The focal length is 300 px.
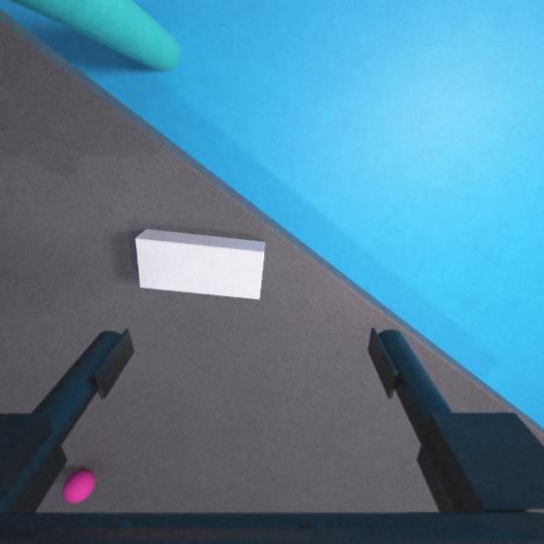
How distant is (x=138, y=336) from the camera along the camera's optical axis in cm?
30.3

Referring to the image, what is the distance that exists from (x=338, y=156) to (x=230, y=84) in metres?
0.36

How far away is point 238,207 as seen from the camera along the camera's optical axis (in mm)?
243

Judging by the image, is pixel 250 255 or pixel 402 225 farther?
pixel 402 225

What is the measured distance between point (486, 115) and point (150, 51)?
88.3cm

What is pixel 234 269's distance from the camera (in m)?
0.24

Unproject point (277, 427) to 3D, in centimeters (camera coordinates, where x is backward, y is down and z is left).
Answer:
(-36.2, 18.9, -0.6)

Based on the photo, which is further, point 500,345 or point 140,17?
point 500,345

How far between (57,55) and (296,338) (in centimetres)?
30.1

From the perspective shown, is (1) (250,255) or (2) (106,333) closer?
(2) (106,333)

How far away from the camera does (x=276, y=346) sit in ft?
1.01

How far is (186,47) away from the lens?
0.78 metres

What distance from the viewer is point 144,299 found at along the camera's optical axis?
0.28 metres

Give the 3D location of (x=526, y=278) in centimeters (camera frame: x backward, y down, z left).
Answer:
(-106.2, 2.2, -90.4)

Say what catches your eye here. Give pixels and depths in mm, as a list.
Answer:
- block [200,263]: 239 mm
- ball [78,486]: 375 mm

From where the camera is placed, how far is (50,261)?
0.875 feet

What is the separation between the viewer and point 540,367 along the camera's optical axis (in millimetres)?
1244

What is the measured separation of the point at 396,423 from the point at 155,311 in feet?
1.00
